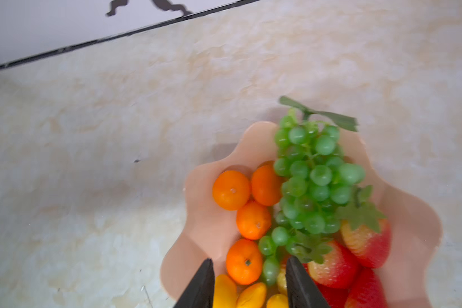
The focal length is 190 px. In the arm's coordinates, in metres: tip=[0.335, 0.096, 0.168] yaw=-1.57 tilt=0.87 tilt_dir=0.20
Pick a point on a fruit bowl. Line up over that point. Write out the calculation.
Fruit bowl: pixel (209, 235)
Where the gripper would land: (277, 256)
Error right in the picture: about -0.080 m
Error up in the picture: about 0.020 m
Picture right, in the arm's axes = (cos(yaw), sin(yaw)) = (cos(-1.57), sin(-1.57)) = (0.001, -1.000)
Picture up, in the arm's axes = (-sin(yaw), cos(yaw)) = (1.000, 0.001)
Move = error right * picture right + error up * picture up = -0.080 * (0.001, -1.000) + 0.020 * (1.000, 0.001) = (0.020, 0.080) m
New position = tip + move = (0.335, 0.096) + (0.020, 0.080) = (0.355, 0.176) m
Length of the move = sqrt(0.020^2 + 0.080^2) = 0.082 m
Lined up to begin with (within 0.02 m)? 0.082 >= 0.02, so no
